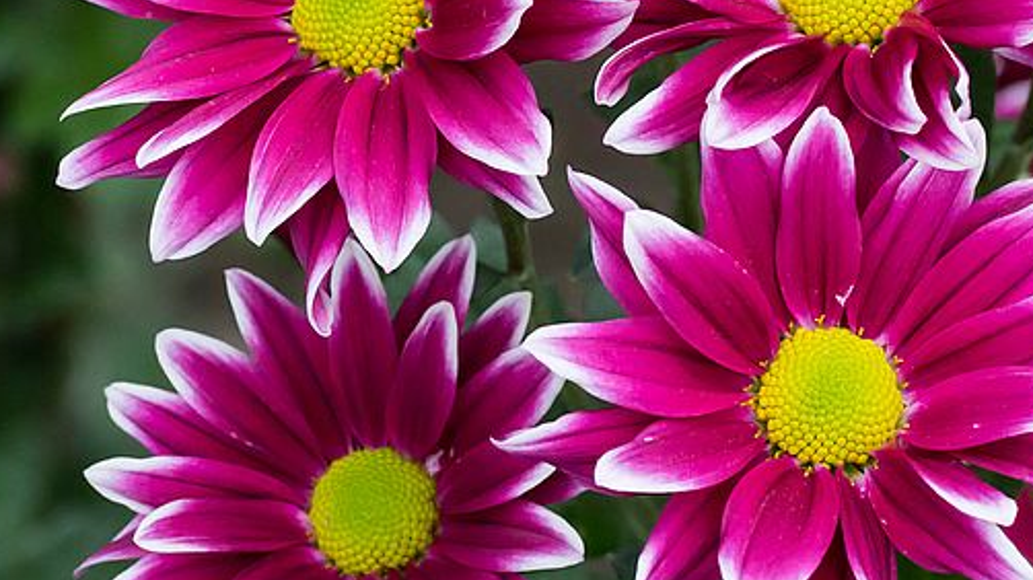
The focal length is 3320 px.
Q: From where this photo was taken, how far away is the magenta petal @ [817, 223]? I need it in cm.
A: 33.4
Q: The yellow-green disc florets @ [830, 397] — depth? I need it in cm.
A: 33.3
Q: In this photo, does the spot at pixel [910, 428] lie less than 70 cm from the point the shot was taken from? Return a boolean.
A: true
Q: How far from the camera would you say the spot at pixel [665, 307] is? I need it in cm.
A: 33.1
